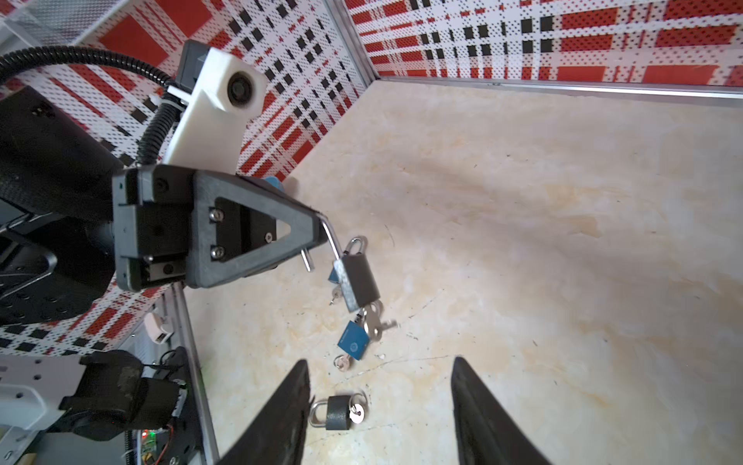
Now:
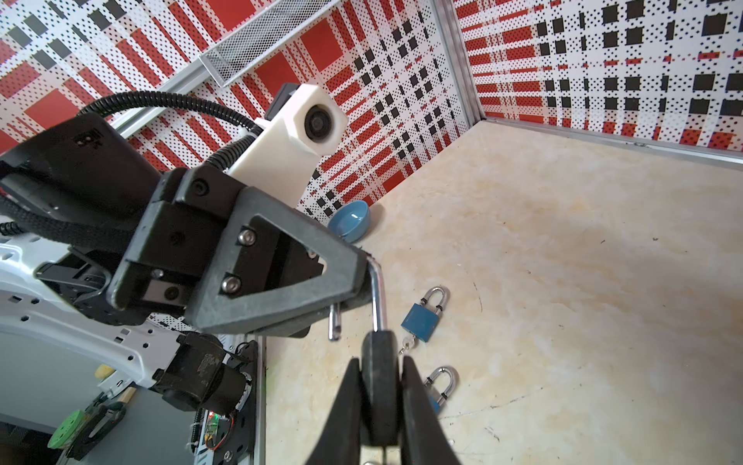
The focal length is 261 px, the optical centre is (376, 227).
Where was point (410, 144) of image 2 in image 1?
[312, 112]
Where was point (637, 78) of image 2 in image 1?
[485, 26]
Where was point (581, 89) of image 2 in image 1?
[448, 40]
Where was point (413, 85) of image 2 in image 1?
[302, 48]
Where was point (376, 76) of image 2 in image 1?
[258, 40]
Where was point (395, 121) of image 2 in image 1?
[290, 88]
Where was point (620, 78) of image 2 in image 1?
[474, 27]
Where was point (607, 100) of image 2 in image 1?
[469, 48]
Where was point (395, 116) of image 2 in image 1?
[289, 83]
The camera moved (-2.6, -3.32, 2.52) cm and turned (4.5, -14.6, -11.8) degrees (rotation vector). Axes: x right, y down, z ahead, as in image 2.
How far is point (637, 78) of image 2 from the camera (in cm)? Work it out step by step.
In image 1: (485, 26)
Lens distortion: small, but non-square pixels can throw off triangulation
Depth ≈ 40.0 cm
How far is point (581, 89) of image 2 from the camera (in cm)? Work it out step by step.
In image 1: (448, 40)
Lens distortion: small, but non-square pixels can throw off triangulation
Depth ≈ 47.9 cm
